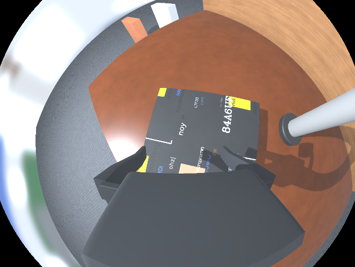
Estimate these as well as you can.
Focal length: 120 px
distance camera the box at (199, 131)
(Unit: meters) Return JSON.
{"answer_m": 0.225}
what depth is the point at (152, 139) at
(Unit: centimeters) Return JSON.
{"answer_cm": 24.1}
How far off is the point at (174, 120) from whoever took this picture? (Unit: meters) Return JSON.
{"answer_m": 0.239}
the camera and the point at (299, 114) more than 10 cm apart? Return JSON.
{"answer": true}
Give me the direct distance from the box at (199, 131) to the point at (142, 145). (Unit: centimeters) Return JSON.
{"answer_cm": 15.7}
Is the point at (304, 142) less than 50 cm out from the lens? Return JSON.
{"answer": true}
